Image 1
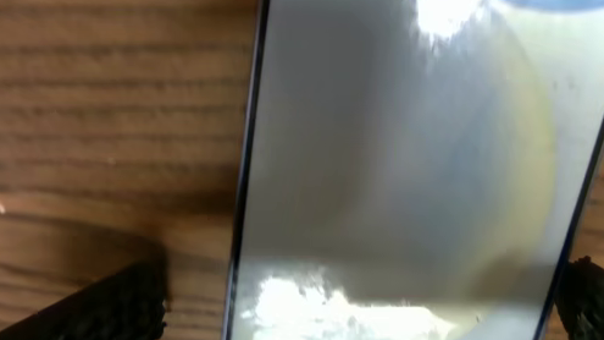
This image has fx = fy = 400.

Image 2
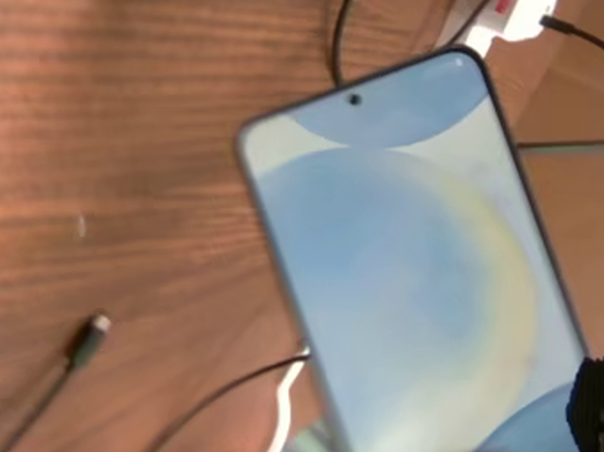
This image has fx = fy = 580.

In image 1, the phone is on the right.
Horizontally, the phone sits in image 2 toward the right.
